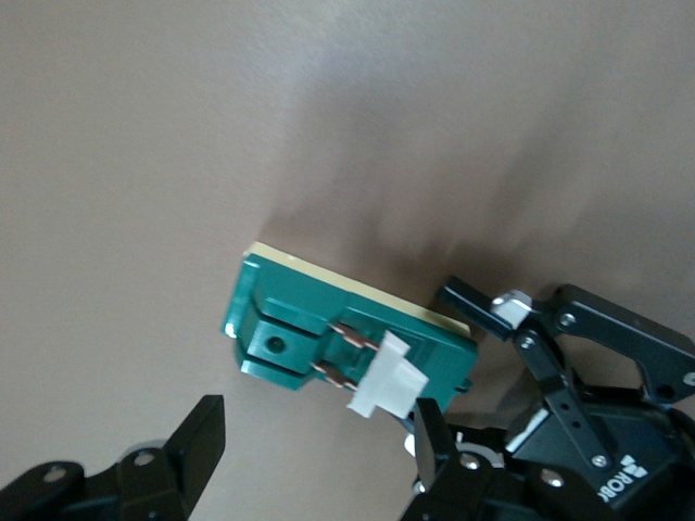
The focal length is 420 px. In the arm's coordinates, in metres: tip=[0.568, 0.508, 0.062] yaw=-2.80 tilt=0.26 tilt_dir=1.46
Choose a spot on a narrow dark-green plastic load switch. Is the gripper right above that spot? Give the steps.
Narrow dark-green plastic load switch: at (305, 322)
Where the gripper would land: (333, 371)
Error right in the picture ≈ -0.011 m
Error up in the picture ≈ 0.025 m
Picture right, in the arm's axes = (cos(yaw), sin(yaw)) = (cos(-2.80), sin(-2.80)) = (-0.942, -0.335)
Picture up, in the arm's axes = (-sin(yaw), cos(yaw)) = (0.335, -0.942)
Move = error right × picture right + error up × picture up = -0.011 × (-0.942, -0.335) + 0.025 × (0.335, -0.942) = (0.019, -0.020) m
Goal = tip + move = (0.568, 0.508) + (0.019, -0.020) = (0.587, 0.488) m
Distance to move = √(0.019² + (-0.020)²) = 0.028 m
Lined up (within 0.02 m)? 0.028 ≥ 0.02, so no
